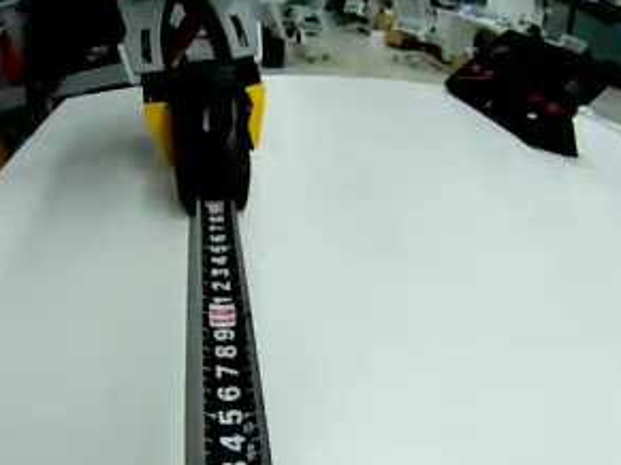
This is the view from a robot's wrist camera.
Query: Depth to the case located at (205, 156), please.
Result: 0.250 metres.
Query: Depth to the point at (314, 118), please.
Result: 0.437 metres.
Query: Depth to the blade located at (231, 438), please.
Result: 0.131 metres.
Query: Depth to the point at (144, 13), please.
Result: 0.277 metres.
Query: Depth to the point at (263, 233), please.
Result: 0.257 metres.
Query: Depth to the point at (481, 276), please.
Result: 0.243 metres.
